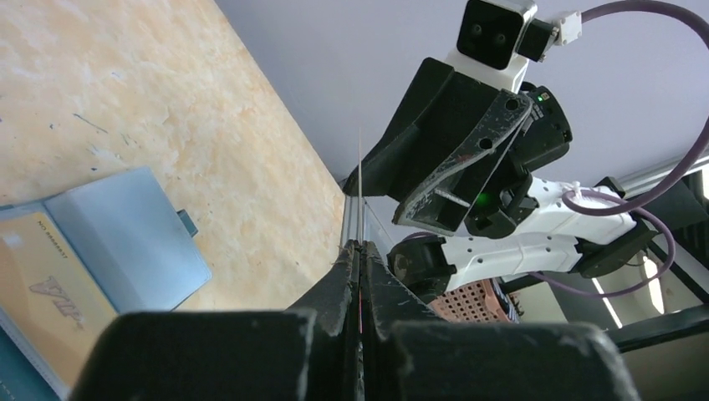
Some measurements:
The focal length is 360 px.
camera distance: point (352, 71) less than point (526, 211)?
no
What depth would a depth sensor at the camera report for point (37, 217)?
roughly 19.9 centimetres
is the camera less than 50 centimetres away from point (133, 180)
yes
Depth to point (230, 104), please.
roughly 46.6 centimetres
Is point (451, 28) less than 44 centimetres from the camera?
no
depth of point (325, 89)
roughly 68.3 centimetres
